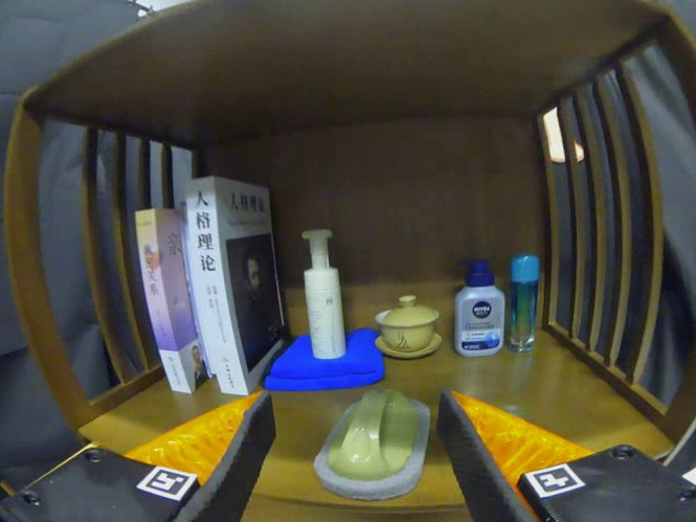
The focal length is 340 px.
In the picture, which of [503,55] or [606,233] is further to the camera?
[606,233]

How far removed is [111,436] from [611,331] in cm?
52.0

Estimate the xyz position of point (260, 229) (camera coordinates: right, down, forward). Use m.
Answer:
(-0.115, -0.047, 0.437)

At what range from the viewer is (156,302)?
0.328m

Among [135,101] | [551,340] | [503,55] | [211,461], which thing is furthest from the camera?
[551,340]

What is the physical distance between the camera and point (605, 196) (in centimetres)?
27.9

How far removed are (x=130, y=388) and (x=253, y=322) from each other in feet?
0.610

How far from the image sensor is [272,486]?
0.648 feet

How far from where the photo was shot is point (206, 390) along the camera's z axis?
1.160ft

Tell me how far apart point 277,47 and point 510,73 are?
9.26 inches

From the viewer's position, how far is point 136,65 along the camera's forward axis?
0.201m

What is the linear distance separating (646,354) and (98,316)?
0.551 m

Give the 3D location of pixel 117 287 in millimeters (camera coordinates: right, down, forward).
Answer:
(-270, 34, 336)

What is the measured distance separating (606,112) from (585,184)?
11.2 cm

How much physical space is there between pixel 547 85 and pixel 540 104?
7.2cm

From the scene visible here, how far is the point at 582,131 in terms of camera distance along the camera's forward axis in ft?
0.950

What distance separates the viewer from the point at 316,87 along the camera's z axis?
324mm

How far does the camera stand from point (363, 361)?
1.206 feet

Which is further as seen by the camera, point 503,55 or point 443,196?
point 443,196

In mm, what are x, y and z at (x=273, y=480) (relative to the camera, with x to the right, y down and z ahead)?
(-59, 191, 205)

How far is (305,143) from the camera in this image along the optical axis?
0.490m

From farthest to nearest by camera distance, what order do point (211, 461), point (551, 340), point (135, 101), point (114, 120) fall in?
point (551, 340) → point (114, 120) → point (135, 101) → point (211, 461)

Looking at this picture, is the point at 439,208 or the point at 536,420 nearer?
the point at 536,420
